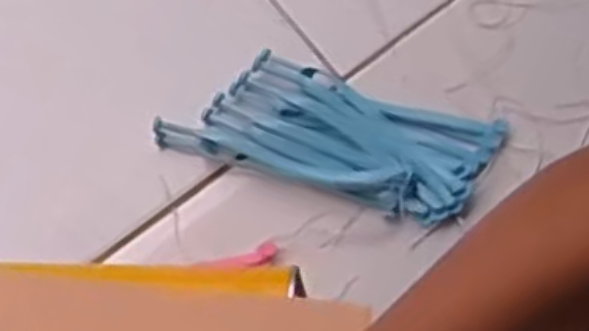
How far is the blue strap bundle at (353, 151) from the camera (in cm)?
74.8
